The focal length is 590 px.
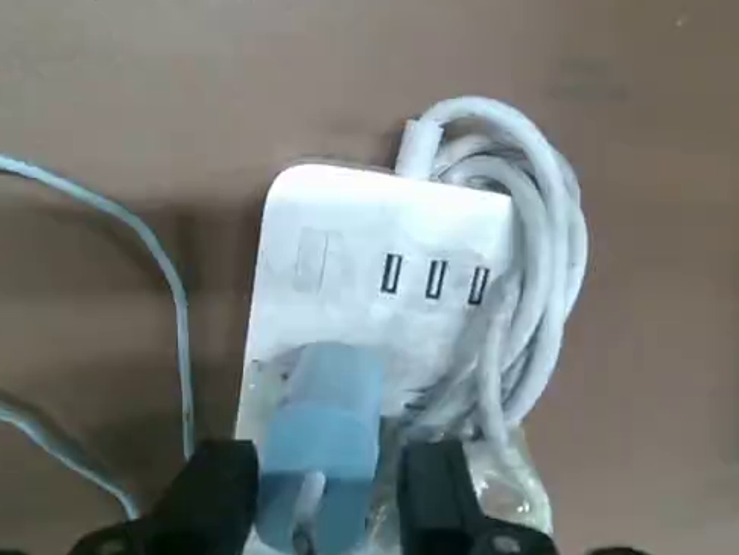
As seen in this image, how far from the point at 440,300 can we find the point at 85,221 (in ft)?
0.36

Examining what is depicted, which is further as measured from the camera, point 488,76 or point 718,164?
point 718,164

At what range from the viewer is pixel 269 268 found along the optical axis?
175mm

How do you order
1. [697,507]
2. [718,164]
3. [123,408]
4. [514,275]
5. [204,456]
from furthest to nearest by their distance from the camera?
[697,507] > [718,164] > [123,408] > [514,275] > [204,456]

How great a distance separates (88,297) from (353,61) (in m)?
0.11

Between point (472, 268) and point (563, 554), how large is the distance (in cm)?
19.6

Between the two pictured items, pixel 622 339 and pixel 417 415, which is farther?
pixel 622 339

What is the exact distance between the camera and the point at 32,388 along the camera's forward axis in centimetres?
18.7

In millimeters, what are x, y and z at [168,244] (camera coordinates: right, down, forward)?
(-65, -11, 188)

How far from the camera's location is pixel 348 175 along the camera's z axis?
171mm

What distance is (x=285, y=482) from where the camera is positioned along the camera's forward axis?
0.432 ft

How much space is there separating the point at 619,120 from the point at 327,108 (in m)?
0.12

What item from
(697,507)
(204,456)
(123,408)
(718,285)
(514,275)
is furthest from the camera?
(697,507)

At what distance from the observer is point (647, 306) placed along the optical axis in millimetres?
264

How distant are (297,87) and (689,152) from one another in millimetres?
169

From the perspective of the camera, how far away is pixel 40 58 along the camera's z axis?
0.16 meters

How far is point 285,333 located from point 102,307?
0.06 metres

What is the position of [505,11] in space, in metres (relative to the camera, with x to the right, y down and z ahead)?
(0.047, -0.092, 0.204)

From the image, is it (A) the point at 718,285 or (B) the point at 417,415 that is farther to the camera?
(A) the point at 718,285

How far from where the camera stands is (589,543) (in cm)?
29.8

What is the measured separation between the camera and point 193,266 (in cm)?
19.3

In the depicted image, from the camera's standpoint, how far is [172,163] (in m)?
0.18

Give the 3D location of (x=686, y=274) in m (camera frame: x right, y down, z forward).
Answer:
(0.144, -0.001, 0.266)
